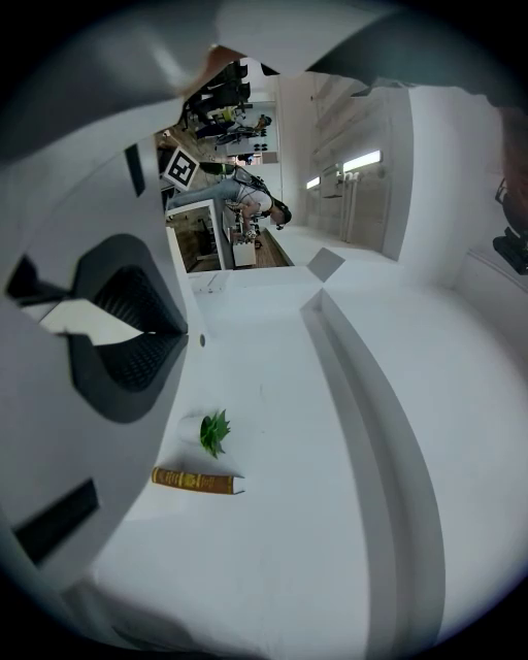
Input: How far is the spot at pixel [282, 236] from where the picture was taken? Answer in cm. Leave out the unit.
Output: 281.2
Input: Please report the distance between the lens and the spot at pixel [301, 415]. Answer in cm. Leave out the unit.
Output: 52.4
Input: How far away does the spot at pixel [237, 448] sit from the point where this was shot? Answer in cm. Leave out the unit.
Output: 45.3
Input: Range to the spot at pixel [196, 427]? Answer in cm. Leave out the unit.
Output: 42.2
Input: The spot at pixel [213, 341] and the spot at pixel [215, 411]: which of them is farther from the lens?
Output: spot at pixel [213, 341]
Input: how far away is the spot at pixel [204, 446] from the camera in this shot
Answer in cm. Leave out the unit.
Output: 40.6
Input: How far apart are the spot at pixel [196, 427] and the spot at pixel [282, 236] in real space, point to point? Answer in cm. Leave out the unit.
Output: 331.6
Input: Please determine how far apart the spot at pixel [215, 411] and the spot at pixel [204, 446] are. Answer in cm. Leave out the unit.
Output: 15.5
